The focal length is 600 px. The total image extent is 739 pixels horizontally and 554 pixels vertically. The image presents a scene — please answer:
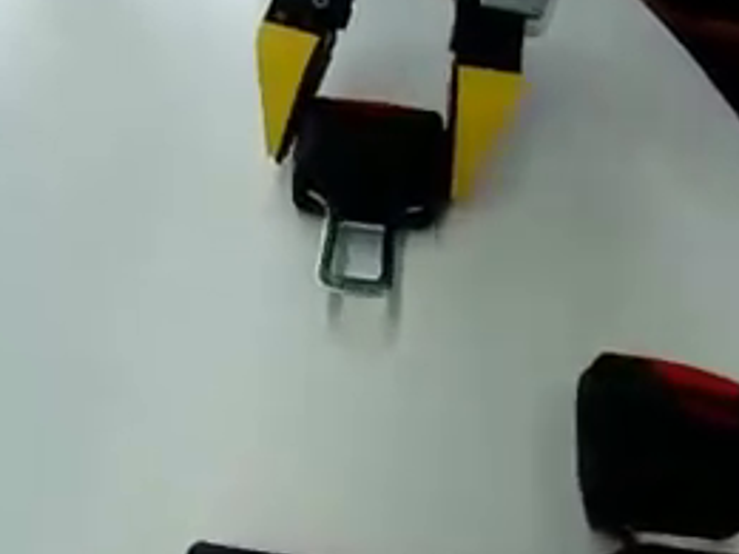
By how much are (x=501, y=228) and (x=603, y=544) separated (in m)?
0.112

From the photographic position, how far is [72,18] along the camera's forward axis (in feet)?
1.038

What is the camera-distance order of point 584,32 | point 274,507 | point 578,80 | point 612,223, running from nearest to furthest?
point 274,507 < point 612,223 < point 578,80 < point 584,32

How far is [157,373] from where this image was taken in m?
0.154

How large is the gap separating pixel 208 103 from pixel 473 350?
154 millimetres

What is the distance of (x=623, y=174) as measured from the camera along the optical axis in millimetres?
249

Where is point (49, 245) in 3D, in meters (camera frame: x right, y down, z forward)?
(-0.105, -0.016, 0.184)

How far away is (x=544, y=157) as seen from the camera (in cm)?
24.6

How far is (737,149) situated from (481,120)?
203 mm

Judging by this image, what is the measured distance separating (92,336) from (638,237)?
197 millimetres

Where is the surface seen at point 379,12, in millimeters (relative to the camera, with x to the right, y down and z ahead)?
(11, -157, 331)

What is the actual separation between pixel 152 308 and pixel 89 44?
20.4 cm

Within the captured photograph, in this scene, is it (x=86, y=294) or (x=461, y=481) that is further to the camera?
(x=86, y=294)

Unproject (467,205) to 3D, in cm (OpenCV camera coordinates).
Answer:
(3.5, -2.6, 21.6)

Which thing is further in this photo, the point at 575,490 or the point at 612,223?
the point at 612,223

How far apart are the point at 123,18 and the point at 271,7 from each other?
0.171 metres

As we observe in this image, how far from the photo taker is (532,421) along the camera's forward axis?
0.159 metres

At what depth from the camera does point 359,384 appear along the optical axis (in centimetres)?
15.9

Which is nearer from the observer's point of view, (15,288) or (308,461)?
(308,461)

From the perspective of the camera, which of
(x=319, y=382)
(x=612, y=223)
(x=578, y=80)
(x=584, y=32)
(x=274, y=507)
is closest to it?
(x=274, y=507)

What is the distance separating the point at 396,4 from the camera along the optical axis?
1.128 ft

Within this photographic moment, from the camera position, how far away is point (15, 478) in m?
0.128

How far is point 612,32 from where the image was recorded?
374 millimetres
